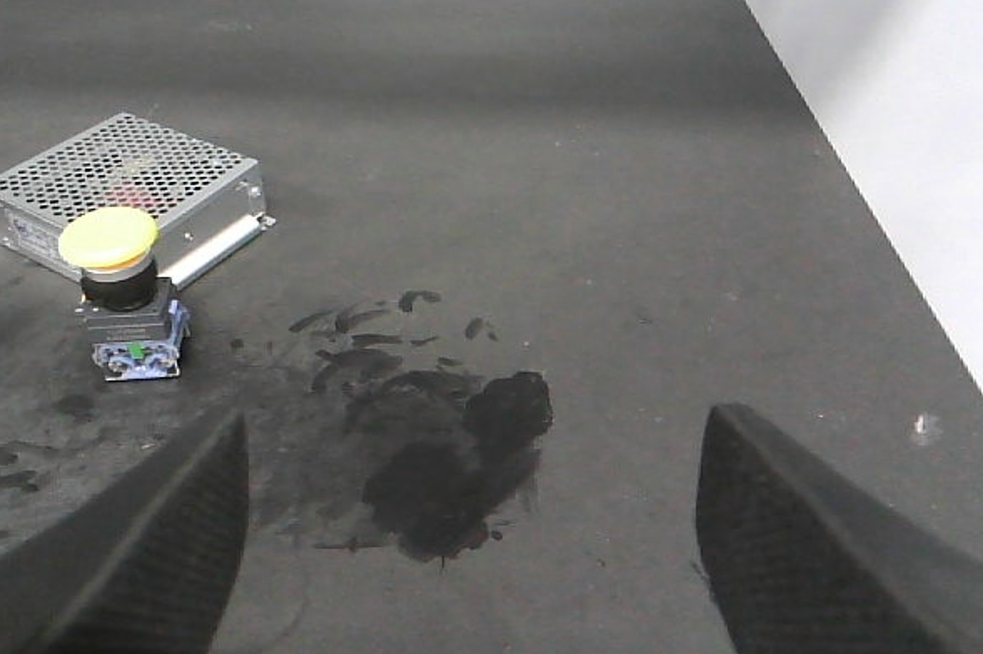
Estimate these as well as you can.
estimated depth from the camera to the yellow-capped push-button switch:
34 centimeters
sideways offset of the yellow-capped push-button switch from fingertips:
left 15 centimeters
